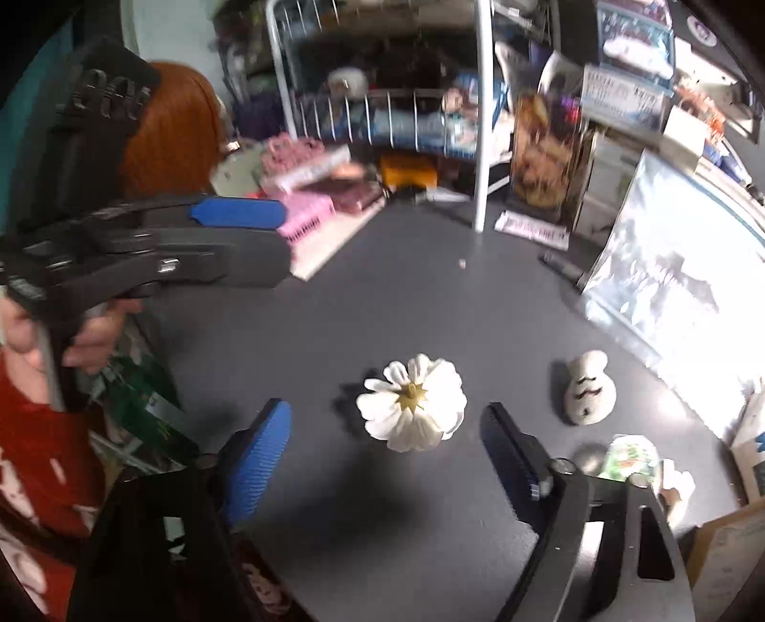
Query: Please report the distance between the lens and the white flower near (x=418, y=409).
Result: Around 146 mm
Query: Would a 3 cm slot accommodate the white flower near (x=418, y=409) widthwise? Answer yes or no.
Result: No
